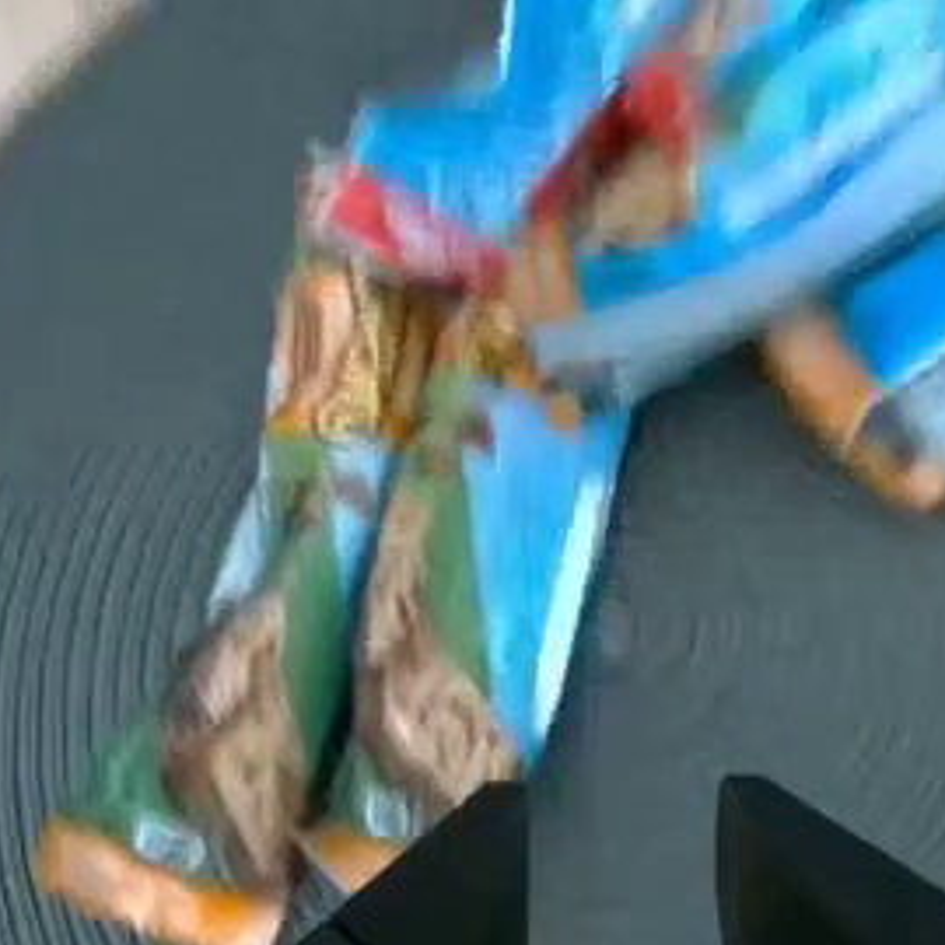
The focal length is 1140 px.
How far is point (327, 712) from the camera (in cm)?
19.2
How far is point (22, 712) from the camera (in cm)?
22.0
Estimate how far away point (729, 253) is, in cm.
17.6
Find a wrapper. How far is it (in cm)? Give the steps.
Pixel: (173, 838)
Edges: (143, 930), (383, 280)
Apparent size = sqrt((383 - 143)^2 + (930 - 280)^2) = 693 px
True size: about 11.9 cm
Distance = focal length * true size / apparent size = 1140 * 11.9 / 693 = 19.6 cm
